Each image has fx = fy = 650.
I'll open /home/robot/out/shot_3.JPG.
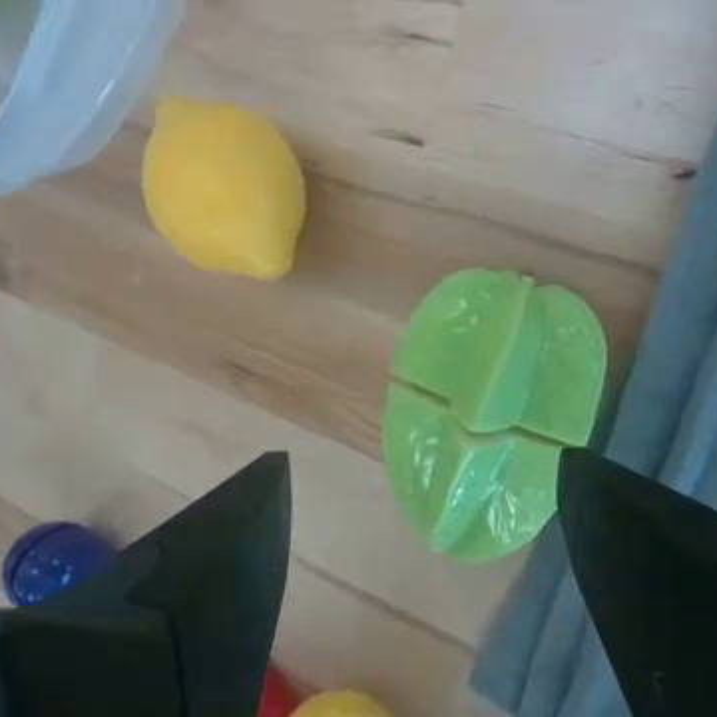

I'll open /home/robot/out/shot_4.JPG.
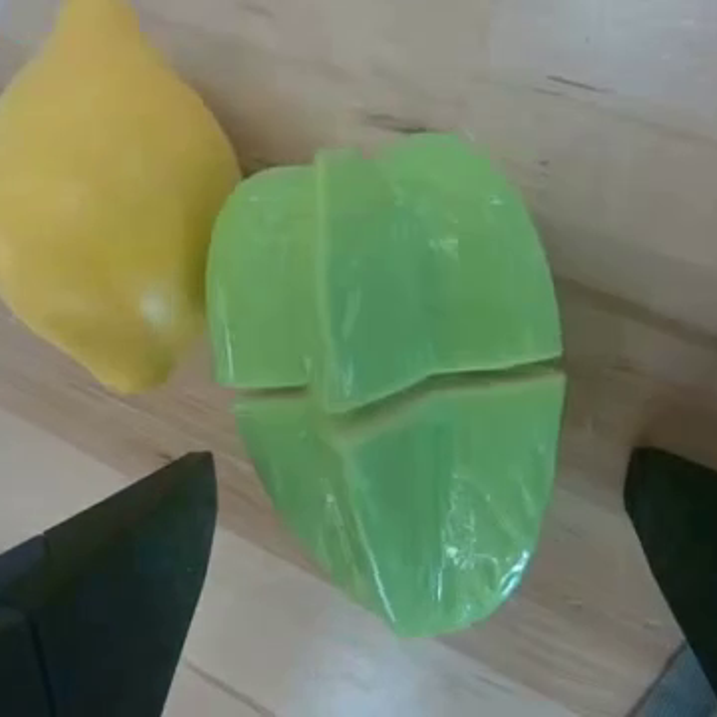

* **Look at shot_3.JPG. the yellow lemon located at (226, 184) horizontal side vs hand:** Left
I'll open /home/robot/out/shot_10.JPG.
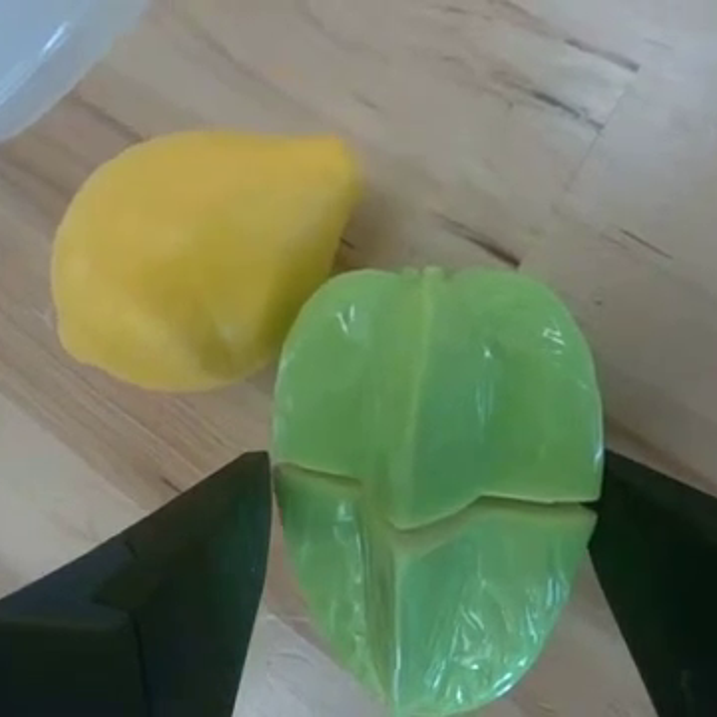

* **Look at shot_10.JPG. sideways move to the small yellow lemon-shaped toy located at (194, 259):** 0.037 meters left
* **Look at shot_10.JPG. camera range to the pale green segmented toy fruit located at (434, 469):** 0.086 meters
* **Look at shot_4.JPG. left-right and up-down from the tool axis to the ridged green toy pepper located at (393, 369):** 0.007 meters left, 0.027 meters up
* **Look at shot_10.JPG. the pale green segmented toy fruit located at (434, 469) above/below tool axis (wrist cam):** 0.012 meters up
